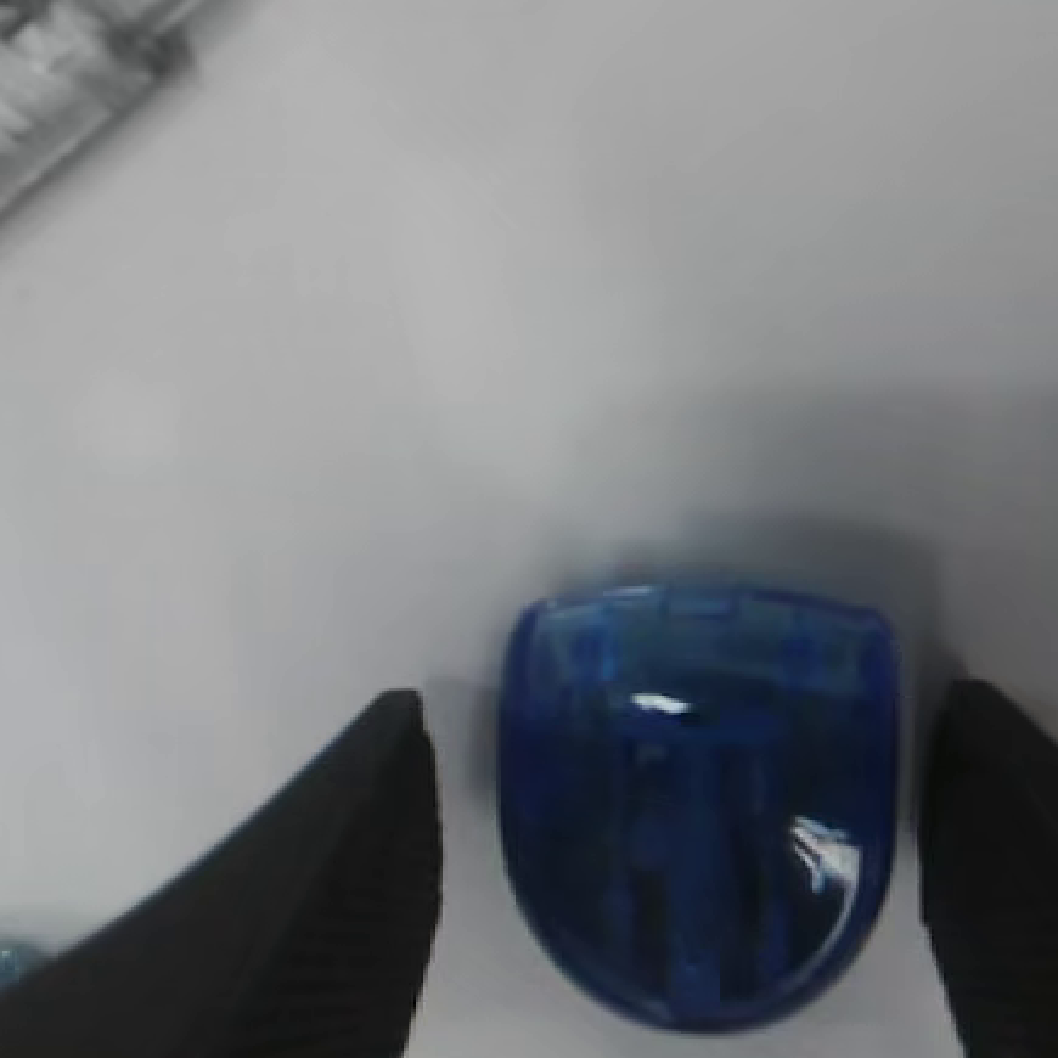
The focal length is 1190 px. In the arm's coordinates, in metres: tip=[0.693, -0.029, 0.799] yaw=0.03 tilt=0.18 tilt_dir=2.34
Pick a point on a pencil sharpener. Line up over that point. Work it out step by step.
Pencil sharpener: pixel (701, 811)
Going straight down, the gripper lands at: (674, 719)
Error right in the picture ≈ 0.004 m
Error up in the picture ≈ -0.002 m
Picture right, in the arm's axes = (cos(yaw), sin(yaw)) = (cos(0.03), sin(0.03)) = (1.000, 0.030)
Picture up, in the arm's axes = (-sin(yaw), cos(yaw)) = (-0.030, 1.000)
Move = error right * picture right + error up * picture up = 0.004 * (1.000, 0.030) + (-0.002) * (-0.030, 1.000) = (0.004, -0.002) m
New position = tip + move = (0.693, -0.029) + (0.004, -0.002) = (0.697, -0.031) m
Length of the move = sqrt(0.004^2 + (-0.002)^2) = 0.004 m
Lined up to begin with (within 0.02 m)? 0.004 < 0.02, so yes
